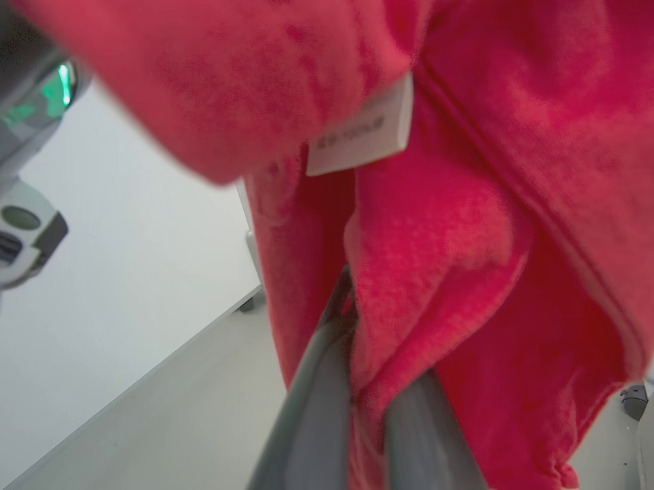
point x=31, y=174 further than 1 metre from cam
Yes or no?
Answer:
no
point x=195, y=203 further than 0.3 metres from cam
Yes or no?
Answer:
yes
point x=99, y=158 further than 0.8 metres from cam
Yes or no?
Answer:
no
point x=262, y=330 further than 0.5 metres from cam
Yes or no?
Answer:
yes
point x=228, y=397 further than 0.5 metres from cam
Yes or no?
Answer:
yes
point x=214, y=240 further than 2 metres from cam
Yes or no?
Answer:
no
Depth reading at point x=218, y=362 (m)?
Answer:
0.855 metres
